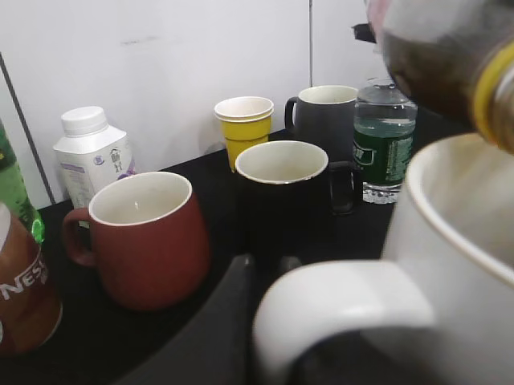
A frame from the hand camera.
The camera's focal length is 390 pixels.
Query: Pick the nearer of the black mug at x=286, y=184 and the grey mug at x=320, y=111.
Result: the black mug
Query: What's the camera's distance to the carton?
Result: around 36.1 cm
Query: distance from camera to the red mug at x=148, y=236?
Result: around 27.2 cm
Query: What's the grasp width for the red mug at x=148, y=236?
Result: around 11.5 cm
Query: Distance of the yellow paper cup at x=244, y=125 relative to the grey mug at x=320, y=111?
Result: around 9.3 cm
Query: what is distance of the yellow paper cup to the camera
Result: around 46.1 cm
